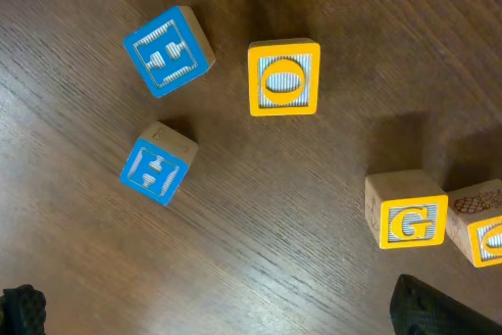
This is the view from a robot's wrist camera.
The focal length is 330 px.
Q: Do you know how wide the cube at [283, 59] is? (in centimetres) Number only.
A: 3.0
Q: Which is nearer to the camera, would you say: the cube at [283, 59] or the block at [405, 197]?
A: cube
